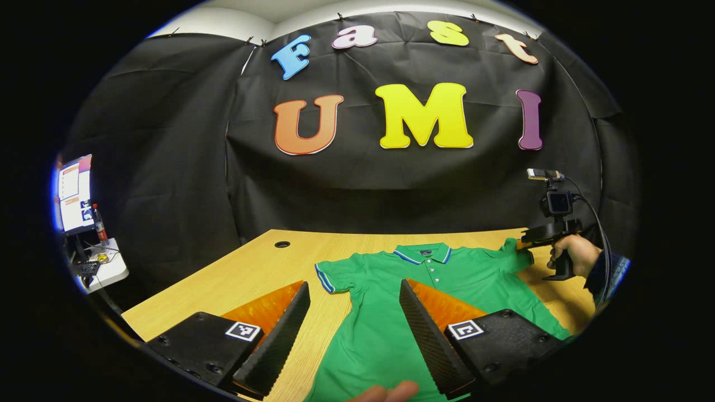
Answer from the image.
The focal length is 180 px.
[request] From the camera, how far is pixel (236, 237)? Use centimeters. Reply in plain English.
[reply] Measured from the camera, pixel (236, 237) is 70.2 centimeters away.
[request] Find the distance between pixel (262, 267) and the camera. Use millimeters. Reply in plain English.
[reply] Pixel (262, 267) sits 392 millimeters from the camera.
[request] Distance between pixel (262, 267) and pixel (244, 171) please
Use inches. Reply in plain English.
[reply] Pixel (262, 267) and pixel (244, 171) are 21.2 inches apart.
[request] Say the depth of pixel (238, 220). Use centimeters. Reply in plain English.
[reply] The camera is separated from pixel (238, 220) by 70.8 centimeters.
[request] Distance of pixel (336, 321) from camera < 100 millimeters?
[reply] no
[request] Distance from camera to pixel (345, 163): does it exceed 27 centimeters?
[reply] yes
